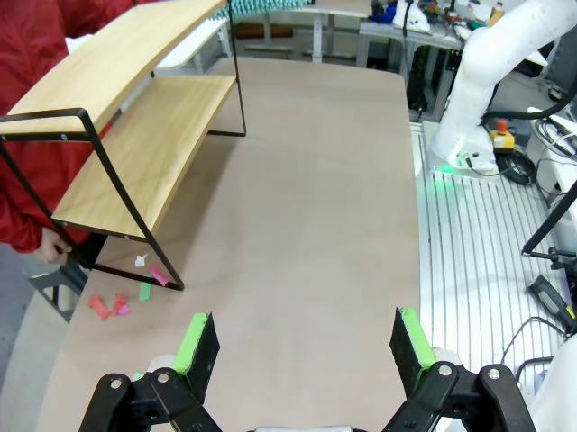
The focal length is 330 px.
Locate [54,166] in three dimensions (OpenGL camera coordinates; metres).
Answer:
(-0.504, 0.115, -0.553)

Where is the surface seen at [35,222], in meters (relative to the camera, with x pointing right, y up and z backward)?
(-0.580, -0.003, -0.573)

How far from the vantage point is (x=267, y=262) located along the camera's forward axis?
21.91 inches

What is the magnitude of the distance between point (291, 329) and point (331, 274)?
116 mm

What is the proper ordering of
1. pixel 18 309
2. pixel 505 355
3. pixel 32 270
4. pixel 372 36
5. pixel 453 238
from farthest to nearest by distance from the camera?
pixel 372 36, pixel 18 309, pixel 32 270, pixel 453 238, pixel 505 355

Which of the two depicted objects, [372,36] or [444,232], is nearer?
[444,232]

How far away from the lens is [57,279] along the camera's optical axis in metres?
1.088

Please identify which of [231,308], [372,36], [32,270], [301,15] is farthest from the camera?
[301,15]

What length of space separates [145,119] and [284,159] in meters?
0.304

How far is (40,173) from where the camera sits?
52.7 centimetres

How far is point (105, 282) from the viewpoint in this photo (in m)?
0.529

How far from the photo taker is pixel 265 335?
481 millimetres

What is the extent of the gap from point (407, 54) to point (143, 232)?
1886mm

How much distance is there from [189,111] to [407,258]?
47.4 centimetres

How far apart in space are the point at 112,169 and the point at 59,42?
457 mm

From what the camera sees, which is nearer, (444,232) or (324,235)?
(324,235)

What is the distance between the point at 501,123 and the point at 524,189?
0.731 ft

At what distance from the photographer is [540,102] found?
1.669 meters

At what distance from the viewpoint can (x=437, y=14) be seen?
177.0cm

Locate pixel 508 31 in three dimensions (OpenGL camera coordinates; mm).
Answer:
(472, 421, -521)

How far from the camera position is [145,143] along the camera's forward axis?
0.503 m

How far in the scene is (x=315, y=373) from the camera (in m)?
0.445

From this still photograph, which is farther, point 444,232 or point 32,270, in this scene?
point 32,270
